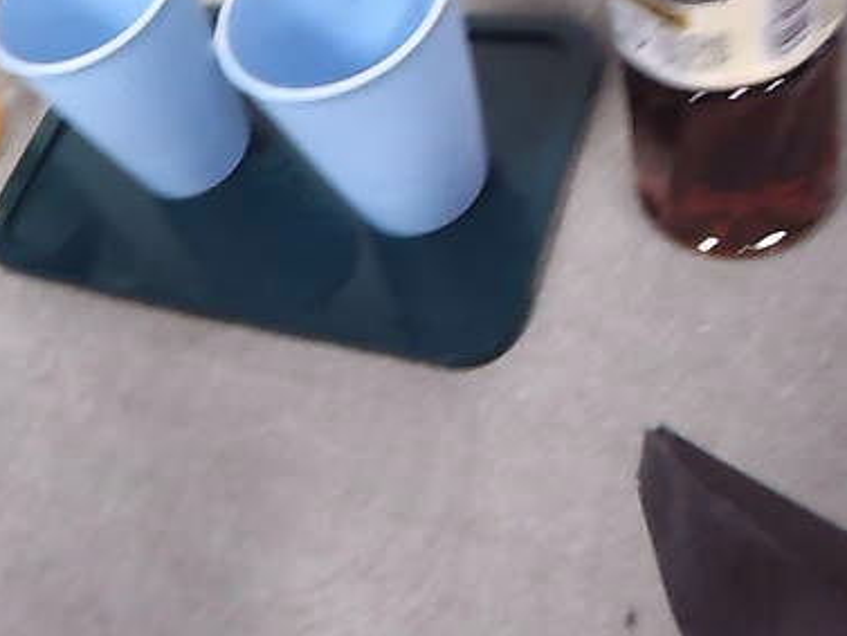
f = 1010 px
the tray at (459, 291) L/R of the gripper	right
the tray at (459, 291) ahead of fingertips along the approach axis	0.245 m
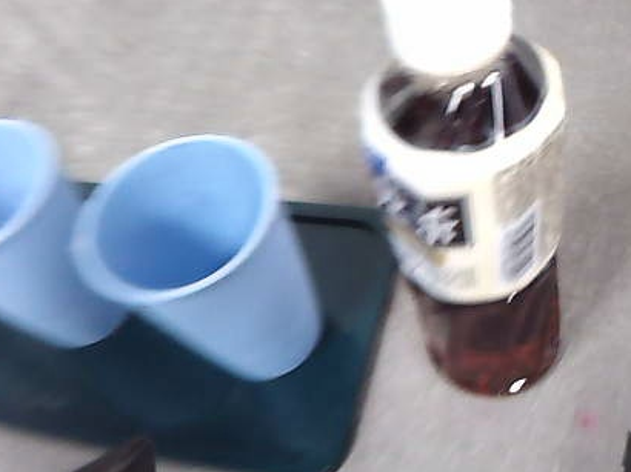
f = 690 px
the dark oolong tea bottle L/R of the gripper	right
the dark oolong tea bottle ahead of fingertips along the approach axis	0.096 m
